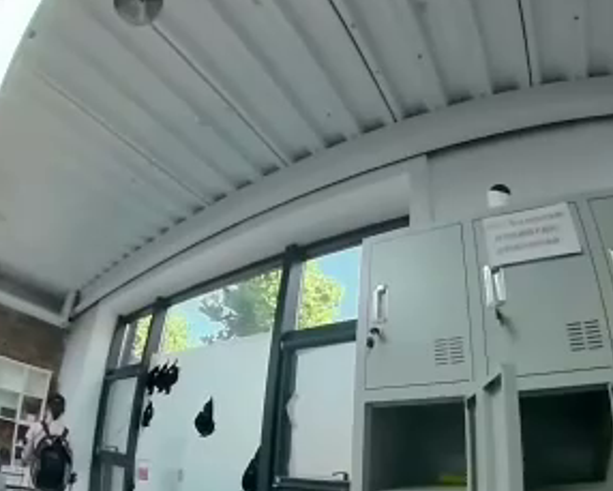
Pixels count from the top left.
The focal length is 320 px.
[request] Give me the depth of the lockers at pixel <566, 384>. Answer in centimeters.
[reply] Around 43.3 centimeters.
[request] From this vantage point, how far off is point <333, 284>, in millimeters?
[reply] Around 2017 millimeters.
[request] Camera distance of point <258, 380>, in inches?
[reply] Around 75.4 inches.
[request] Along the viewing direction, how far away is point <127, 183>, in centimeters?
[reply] Around 242.6 centimeters.
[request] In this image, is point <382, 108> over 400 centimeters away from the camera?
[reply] No.
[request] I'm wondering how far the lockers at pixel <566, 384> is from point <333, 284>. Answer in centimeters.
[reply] Around 161.6 centimeters.
